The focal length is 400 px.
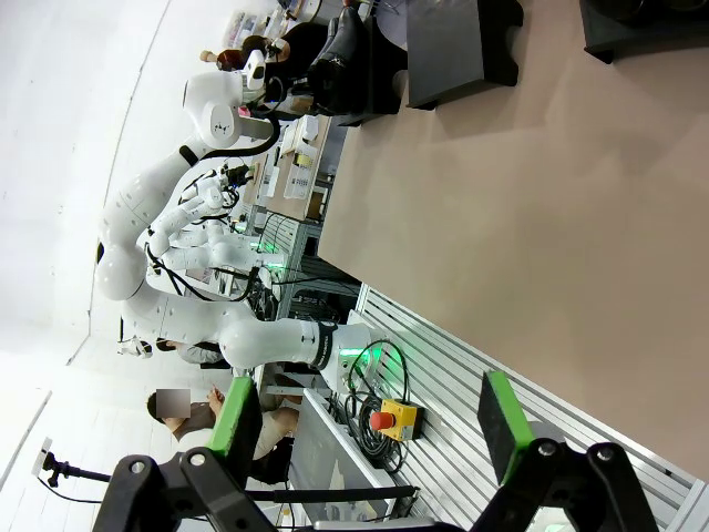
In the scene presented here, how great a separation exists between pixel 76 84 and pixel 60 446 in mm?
4335

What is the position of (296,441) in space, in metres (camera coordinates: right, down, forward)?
(-0.204, 0.576, 1.284)

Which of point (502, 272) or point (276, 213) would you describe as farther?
point (276, 213)

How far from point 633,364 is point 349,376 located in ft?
2.547

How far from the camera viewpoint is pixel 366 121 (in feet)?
3.337

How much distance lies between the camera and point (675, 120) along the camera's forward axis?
282 mm

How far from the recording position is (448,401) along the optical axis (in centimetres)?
73.9

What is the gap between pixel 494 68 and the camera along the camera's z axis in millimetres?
492

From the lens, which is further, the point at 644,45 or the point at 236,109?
the point at 236,109

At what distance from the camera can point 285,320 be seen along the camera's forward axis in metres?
0.987

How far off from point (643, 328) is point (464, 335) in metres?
0.266

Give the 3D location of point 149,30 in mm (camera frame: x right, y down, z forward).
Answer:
(-2809, -3301, 4216)

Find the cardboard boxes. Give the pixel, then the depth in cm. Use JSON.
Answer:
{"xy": [289, 183], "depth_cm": 214.4}

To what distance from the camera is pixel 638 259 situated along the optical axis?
0.317 metres

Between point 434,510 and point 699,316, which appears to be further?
point 434,510

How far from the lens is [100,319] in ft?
14.192

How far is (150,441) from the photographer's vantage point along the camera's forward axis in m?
2.909

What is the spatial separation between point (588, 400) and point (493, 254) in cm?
23.6
